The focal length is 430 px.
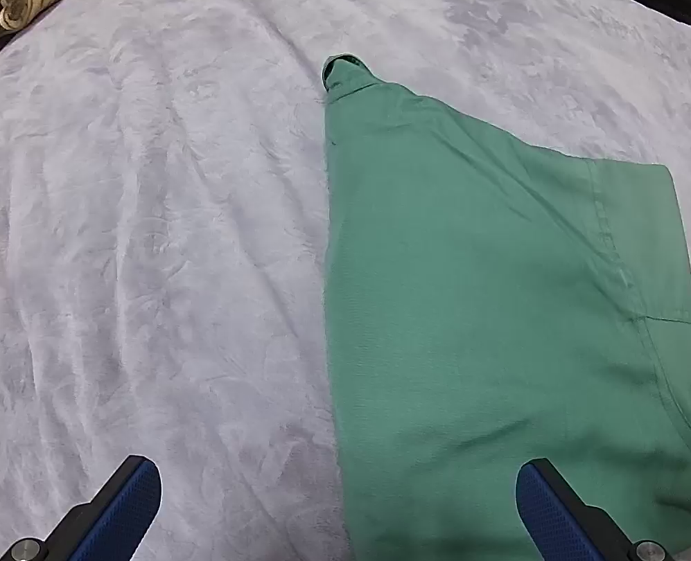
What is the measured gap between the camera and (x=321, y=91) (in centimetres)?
33.7

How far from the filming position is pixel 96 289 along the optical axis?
10.81 inches

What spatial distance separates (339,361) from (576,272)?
15.0cm

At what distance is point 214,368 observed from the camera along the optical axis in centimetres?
25.5

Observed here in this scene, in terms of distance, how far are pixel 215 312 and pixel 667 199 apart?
344 millimetres

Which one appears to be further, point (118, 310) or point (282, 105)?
point (282, 105)

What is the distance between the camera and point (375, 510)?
0.193 m

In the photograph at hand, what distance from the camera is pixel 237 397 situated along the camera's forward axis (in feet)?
0.814

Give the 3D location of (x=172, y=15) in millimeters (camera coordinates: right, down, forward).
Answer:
(-191, -309, 391)

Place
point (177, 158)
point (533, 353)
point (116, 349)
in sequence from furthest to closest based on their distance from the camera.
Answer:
point (177, 158) > point (116, 349) > point (533, 353)

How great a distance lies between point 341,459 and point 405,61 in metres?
0.325

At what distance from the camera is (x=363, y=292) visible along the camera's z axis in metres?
0.233

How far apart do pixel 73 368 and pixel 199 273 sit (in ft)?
0.375

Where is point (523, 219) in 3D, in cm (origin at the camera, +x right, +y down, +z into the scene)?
(10.6, -3.9, 23.9)

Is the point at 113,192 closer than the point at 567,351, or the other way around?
the point at 567,351

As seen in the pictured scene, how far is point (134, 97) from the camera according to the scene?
1.132ft

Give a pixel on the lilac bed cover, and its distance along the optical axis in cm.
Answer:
(111, 252), 28.6 cm

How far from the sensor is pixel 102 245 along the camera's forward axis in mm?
288

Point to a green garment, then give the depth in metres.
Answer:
[499, 321], 0.219 metres
